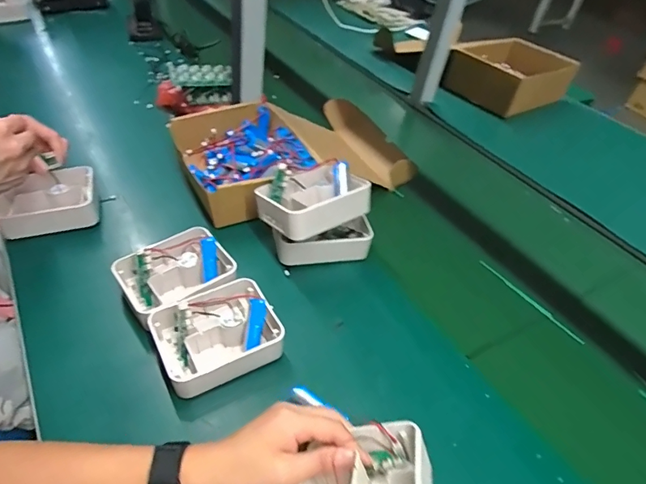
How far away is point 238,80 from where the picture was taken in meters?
0.77

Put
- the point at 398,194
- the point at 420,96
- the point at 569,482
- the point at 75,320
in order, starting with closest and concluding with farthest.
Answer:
the point at 569,482
the point at 75,320
the point at 398,194
the point at 420,96

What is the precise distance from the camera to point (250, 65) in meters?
0.75

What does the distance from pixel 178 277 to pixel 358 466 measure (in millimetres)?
316

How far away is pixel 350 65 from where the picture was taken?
3.819ft

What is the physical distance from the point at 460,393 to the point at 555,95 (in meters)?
0.90

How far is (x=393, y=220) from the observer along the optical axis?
725 mm

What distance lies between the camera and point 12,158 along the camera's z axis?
0.49 m

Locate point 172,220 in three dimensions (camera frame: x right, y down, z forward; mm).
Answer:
(-257, -36, 740)

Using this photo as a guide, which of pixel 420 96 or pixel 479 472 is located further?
pixel 420 96

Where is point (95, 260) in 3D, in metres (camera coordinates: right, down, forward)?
(-0.308, 0.026, 0.580)

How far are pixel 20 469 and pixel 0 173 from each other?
32.4 cm

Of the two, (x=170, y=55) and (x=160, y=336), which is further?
(x=170, y=55)

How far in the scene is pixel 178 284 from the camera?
542mm

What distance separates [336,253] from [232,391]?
22.9cm

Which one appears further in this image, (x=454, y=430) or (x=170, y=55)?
(x=170, y=55)

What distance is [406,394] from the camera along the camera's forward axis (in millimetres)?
483

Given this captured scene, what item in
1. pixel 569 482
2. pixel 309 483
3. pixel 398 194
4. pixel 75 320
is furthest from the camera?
pixel 398 194

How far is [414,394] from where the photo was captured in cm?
48.4

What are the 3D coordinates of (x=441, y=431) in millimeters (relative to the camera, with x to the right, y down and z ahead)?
(123, 198, 459)

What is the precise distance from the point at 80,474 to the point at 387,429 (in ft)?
0.83

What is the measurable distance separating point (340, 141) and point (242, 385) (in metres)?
0.57

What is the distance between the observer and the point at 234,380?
0.47 meters
